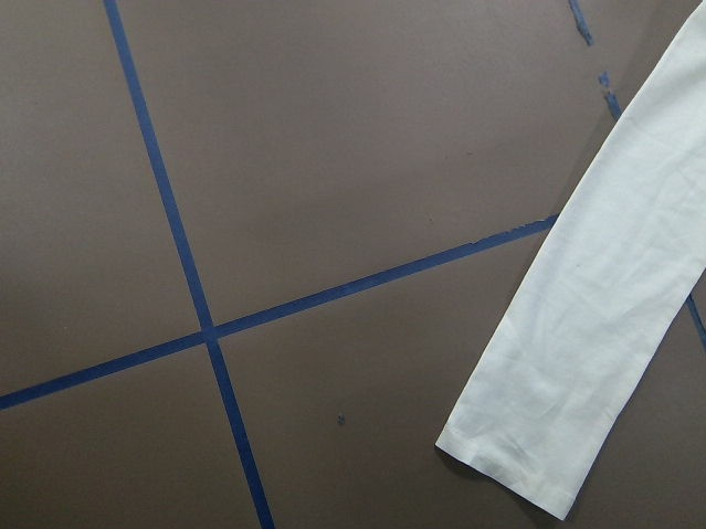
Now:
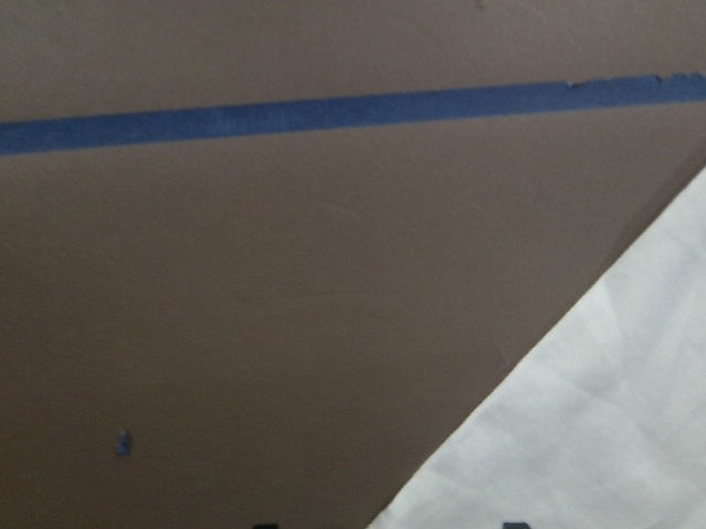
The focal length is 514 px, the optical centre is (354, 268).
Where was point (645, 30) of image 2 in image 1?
[497, 214]
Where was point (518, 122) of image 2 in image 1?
[458, 261]
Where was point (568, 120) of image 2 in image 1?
[477, 256]
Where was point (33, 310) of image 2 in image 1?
[297, 375]
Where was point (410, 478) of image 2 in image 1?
[453, 408]
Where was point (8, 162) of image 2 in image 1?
[276, 322]
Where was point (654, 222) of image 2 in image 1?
[520, 286]
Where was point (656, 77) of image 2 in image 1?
[506, 231]
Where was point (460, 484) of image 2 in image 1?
[472, 405]
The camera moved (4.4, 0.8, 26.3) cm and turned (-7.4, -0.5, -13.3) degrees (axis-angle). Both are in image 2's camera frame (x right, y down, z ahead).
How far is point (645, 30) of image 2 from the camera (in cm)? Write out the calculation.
Same point in image 1: (497, 214)
Lens distortion: small
With the camera's turn undone = (497, 214) rotated by (7.4, 0.5, 13.3) degrees = (521, 182)
Disparity in y = 182 - 30 = 152 px
Pixels from centre = 182 - 268 = -86 px
Depth = (focal length * move down - pixels from centre * move ahead) / disparity = (514 * 0.8 - (-86) * 26.3) / 152 = (411.2 - (-2261.8)) / 152 = 2673 / 152 = 17.6 cm
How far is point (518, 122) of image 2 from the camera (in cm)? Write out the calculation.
Same point in image 1: (458, 261)
Lens distortion: small
With the camera's turn undone = (458, 261) rotated by (7.4, 0.5, 13.3) degrees = (470, 220)
Disparity in y = 220 - 122 = 98 px
Pixels from centre = 220 - 268 = -48 px
Depth = (focal length * move down - pixels from centre * move ahead) / disparity = (514 * 0.8 - (-48) * 26.3) / 98 = (411.2 - (-1262.4)) / 98 = 1673.6 / 98 = 17.1 cm
